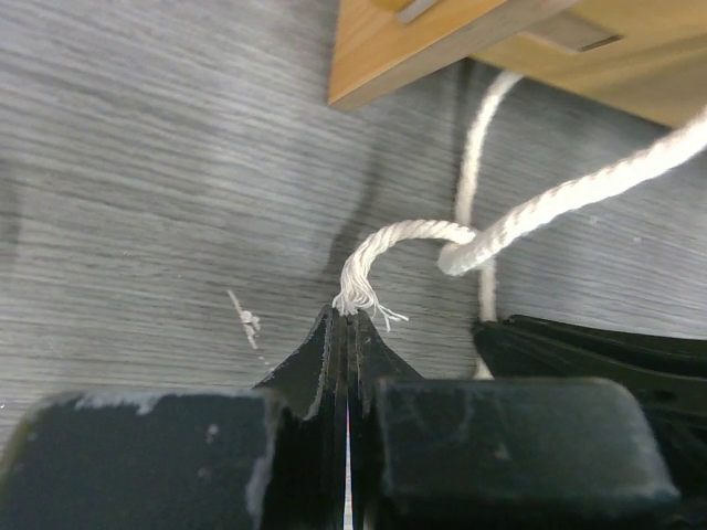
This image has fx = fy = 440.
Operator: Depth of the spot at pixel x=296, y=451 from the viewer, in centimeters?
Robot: 4.7 centimeters
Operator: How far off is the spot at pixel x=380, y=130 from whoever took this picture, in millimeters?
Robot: 160 millimeters
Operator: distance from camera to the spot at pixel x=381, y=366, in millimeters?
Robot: 92 millimeters
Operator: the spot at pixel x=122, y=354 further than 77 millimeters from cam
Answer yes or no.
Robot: Yes
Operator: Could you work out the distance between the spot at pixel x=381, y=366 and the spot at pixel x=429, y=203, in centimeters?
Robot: 9.5 centimeters
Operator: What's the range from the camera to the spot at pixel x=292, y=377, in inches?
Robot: 3.4 inches
